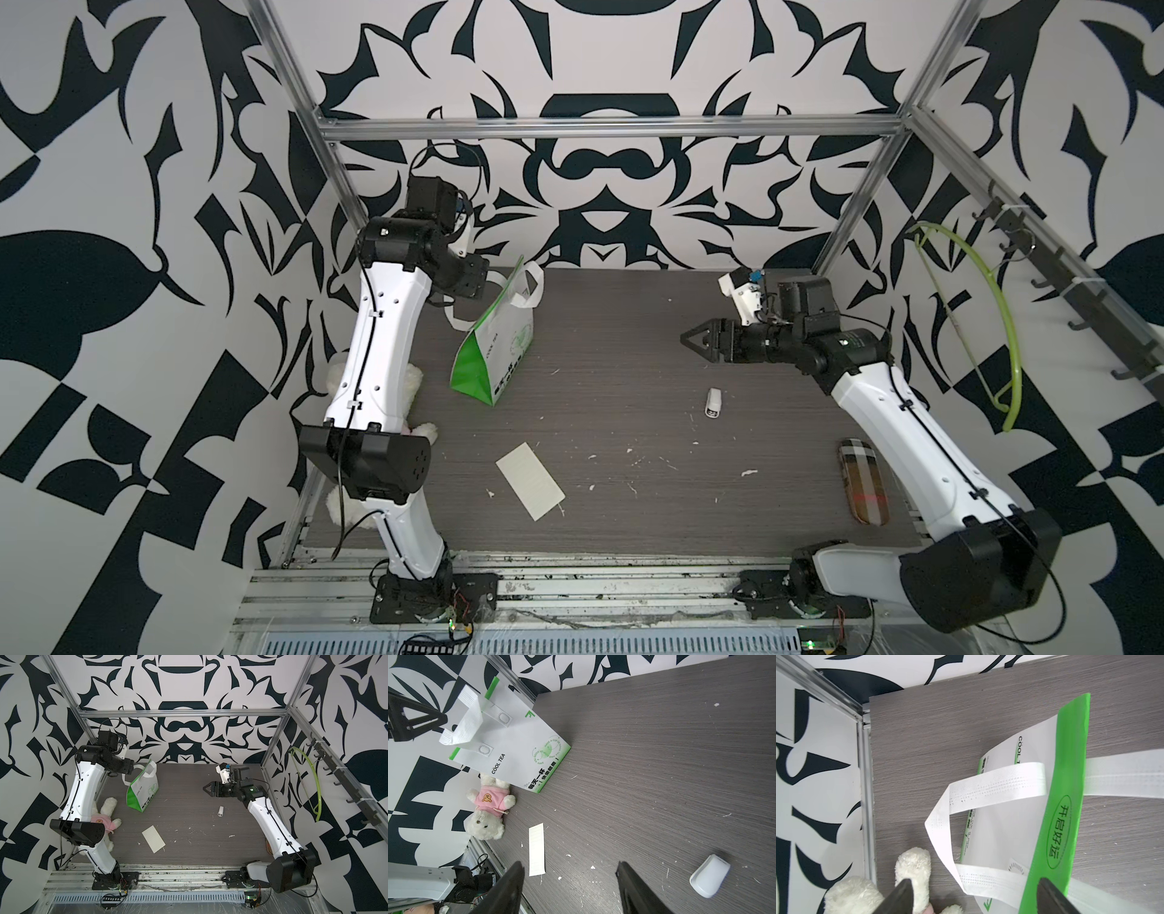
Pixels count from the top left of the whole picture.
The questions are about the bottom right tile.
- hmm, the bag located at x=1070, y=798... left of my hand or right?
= right
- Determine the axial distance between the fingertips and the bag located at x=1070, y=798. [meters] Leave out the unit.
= 0.052
